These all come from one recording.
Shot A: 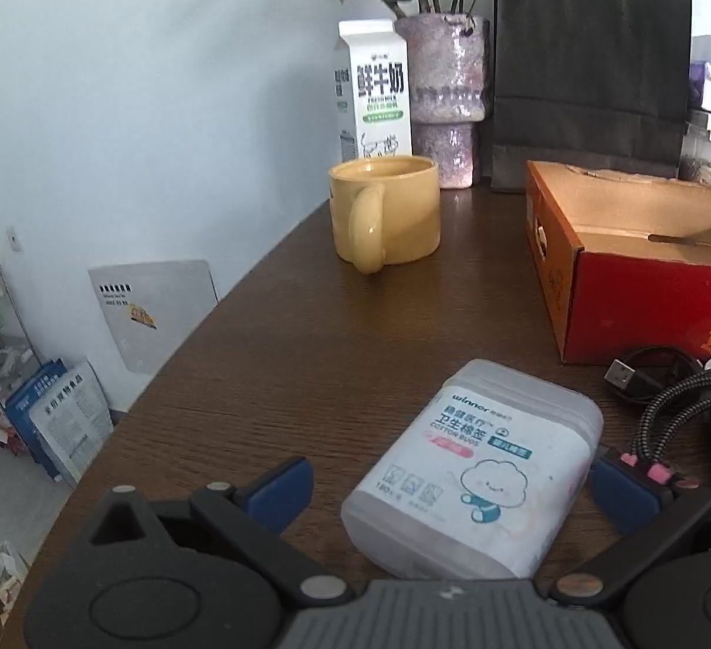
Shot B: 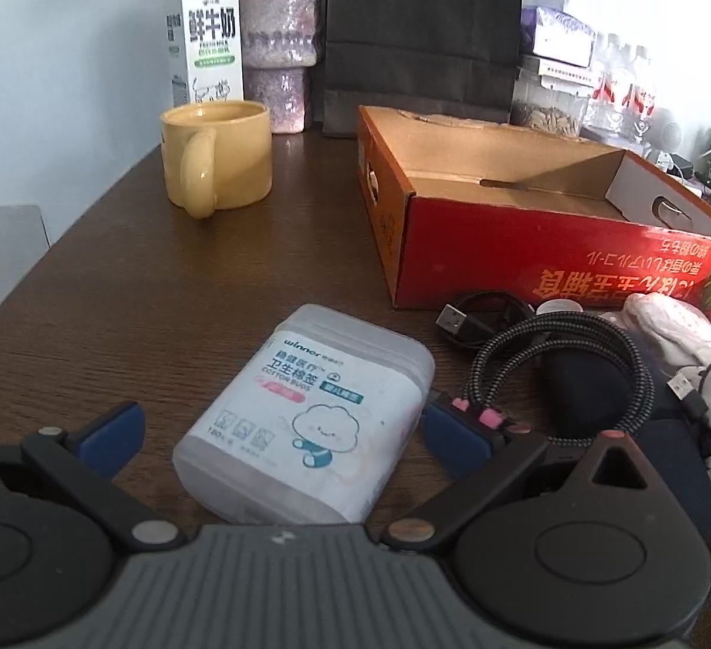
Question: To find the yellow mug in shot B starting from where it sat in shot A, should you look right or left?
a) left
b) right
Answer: a)

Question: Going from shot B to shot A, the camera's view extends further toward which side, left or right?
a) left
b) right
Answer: a)

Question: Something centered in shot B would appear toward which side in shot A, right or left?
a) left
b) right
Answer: b)

